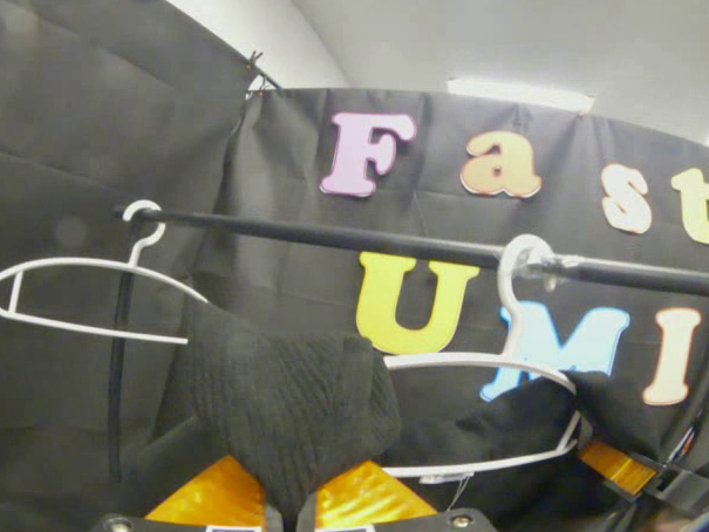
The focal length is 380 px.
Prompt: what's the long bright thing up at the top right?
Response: It's a ceiling light.

Prompt: The black rail @ x=359, y=237 and the spot at x=531, y=353: which one is nearer to the camera?
Response: The black rail @ x=359, y=237

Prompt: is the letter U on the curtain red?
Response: No, the U is yellow.

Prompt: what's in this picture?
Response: A gripper with orange fingers is at a dark garment by white hangers on a black rail, with colorful letters on a black backdrop behind.

